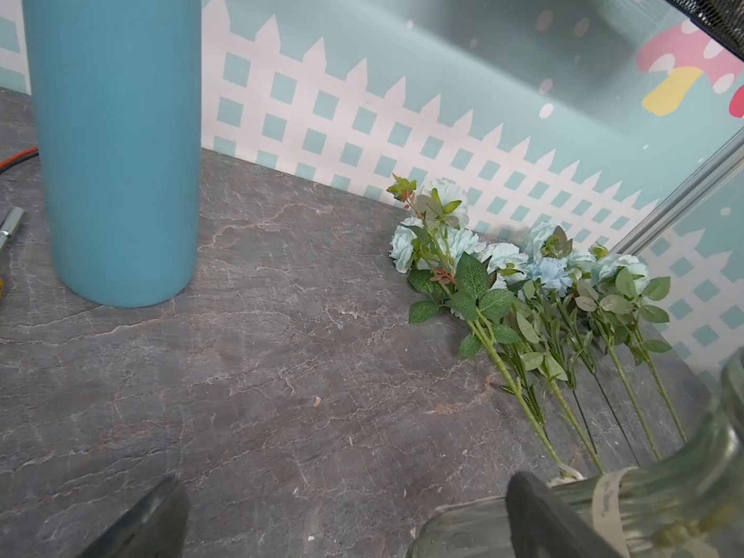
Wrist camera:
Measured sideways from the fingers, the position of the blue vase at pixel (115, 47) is 4.2 in to the left.
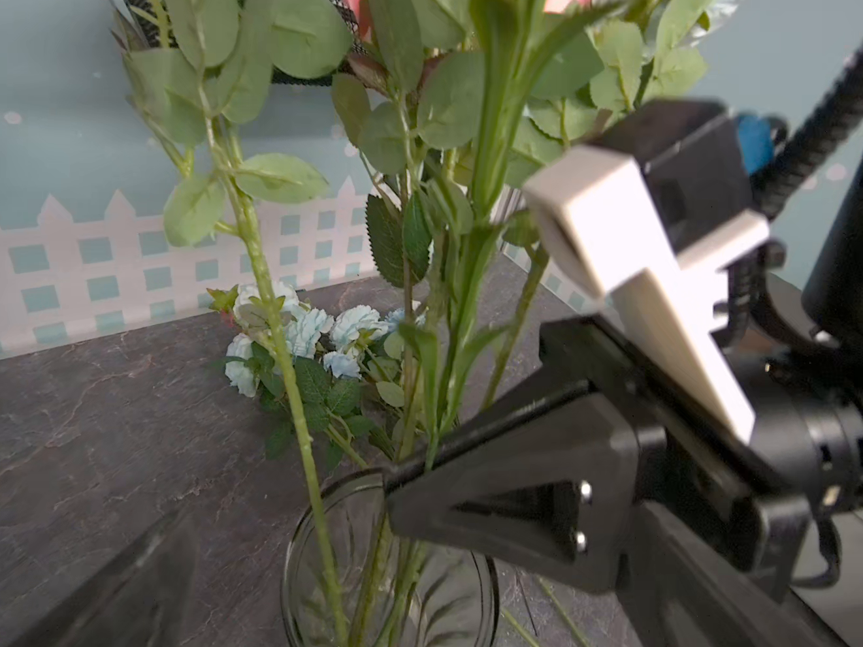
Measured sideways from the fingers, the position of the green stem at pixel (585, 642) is 6.0 in to the right.
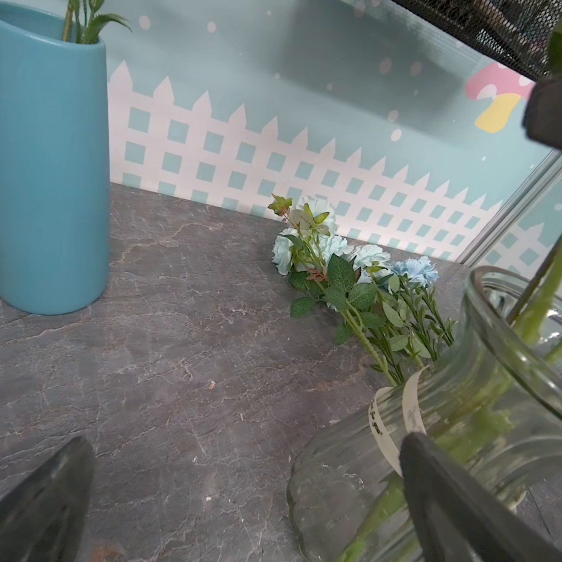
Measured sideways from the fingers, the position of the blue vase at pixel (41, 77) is 4.8 in to the left.
